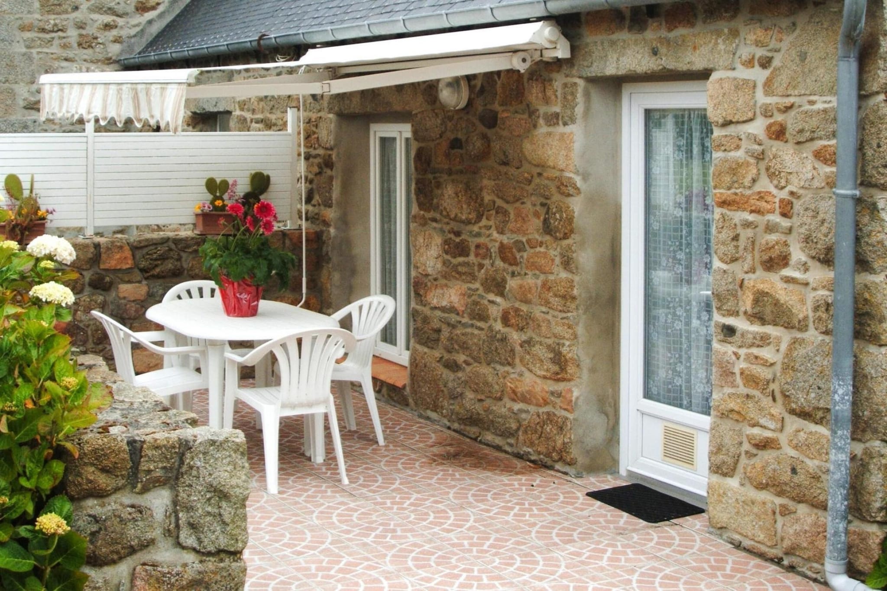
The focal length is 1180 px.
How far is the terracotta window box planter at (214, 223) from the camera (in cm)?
946.9
